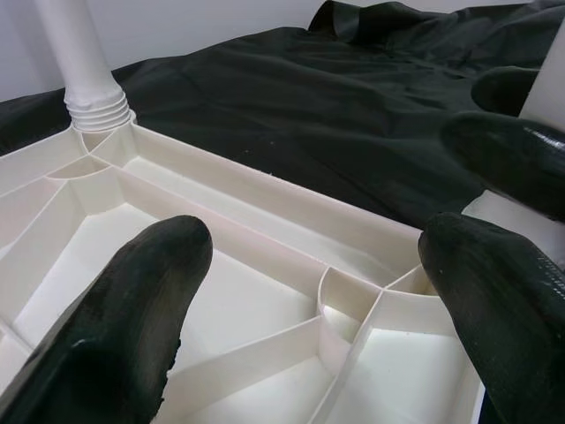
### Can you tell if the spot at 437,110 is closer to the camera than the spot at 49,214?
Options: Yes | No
No

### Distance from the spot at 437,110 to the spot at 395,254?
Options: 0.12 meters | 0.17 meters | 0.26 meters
0.26 meters

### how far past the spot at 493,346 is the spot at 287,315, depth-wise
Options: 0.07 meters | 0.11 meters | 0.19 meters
0.11 meters

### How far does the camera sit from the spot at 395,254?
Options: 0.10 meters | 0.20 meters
0.20 meters

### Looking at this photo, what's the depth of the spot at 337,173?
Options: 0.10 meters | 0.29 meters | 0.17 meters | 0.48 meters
0.29 meters

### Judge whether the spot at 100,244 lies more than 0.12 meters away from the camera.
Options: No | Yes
Yes

